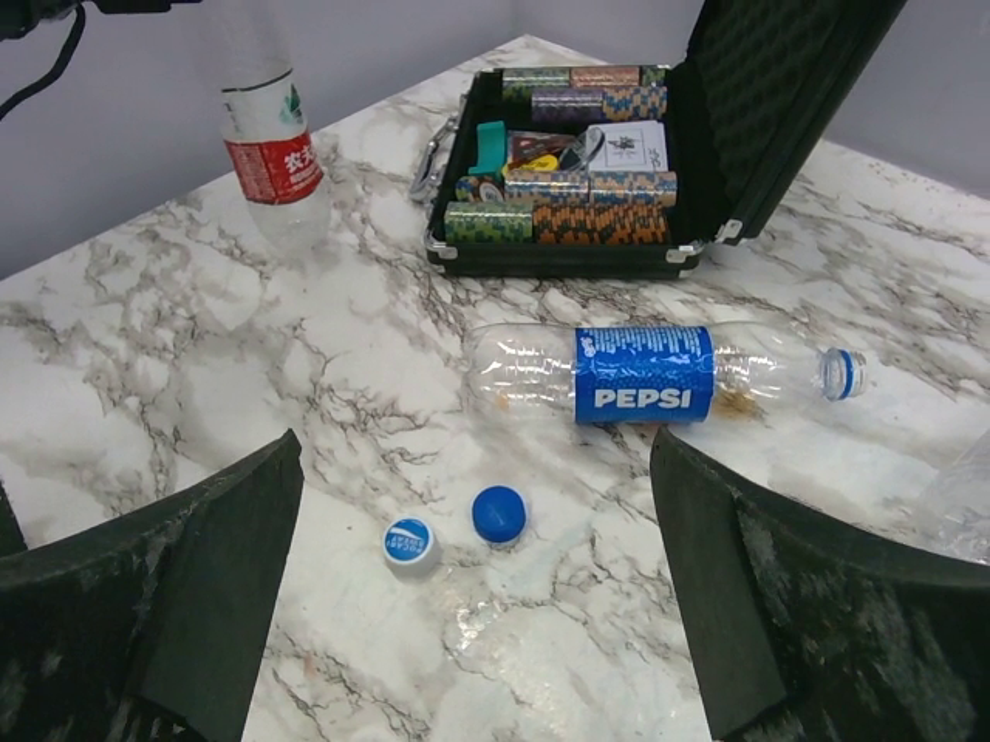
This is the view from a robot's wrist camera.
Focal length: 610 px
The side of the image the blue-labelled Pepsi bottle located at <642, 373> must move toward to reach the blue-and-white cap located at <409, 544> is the left.
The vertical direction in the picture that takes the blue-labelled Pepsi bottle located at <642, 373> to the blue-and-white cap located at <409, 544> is down.
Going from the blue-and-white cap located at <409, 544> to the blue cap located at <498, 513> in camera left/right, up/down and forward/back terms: 1.9 inches right, 0.6 inches up and 0.4 inches forward.
